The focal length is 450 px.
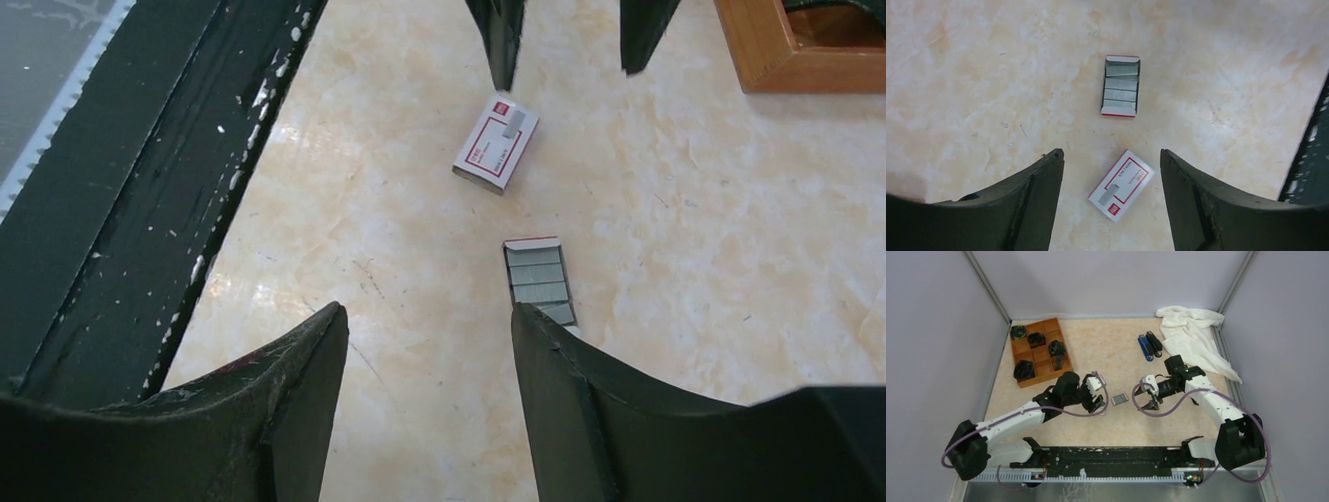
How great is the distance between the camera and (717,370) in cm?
30.5

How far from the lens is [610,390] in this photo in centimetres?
8.0

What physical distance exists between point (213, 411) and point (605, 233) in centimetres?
30.0

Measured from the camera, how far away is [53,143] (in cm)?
28.4

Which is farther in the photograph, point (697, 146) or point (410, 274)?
point (697, 146)

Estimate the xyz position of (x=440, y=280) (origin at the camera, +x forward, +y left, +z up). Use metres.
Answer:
(0.299, 0.002, -0.017)

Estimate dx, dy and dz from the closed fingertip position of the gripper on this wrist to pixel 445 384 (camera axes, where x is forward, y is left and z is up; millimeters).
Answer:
(130, -5, -61)

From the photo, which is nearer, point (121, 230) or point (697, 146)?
point (121, 230)

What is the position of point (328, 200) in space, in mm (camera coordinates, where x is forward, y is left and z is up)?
(304, 78, 36)

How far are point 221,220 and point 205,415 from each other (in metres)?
0.255

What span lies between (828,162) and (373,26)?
38.9cm

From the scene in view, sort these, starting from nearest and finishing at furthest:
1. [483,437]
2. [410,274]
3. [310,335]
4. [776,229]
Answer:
[310,335] → [483,437] → [410,274] → [776,229]

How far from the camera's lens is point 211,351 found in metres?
0.267

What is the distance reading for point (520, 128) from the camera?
0.331 meters

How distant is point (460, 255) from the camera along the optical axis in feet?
1.001

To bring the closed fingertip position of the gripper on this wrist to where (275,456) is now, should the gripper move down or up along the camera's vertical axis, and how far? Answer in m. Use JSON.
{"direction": "down", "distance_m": 0.017}

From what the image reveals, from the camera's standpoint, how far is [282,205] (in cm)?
29.9

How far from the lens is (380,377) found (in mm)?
276

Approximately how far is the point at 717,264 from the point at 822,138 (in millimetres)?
166

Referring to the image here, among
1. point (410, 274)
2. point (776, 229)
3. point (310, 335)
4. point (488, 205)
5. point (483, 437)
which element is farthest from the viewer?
point (776, 229)

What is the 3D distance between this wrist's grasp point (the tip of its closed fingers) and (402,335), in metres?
0.141

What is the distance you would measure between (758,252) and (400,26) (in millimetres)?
325

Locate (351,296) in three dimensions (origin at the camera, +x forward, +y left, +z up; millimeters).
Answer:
(288, 58, -26)

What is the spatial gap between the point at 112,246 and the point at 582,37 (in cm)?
37.8

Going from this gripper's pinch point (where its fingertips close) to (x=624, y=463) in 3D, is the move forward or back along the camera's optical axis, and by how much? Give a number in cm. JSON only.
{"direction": "back", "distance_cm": 8.4}

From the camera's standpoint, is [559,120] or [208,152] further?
[559,120]

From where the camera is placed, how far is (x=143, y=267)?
273mm
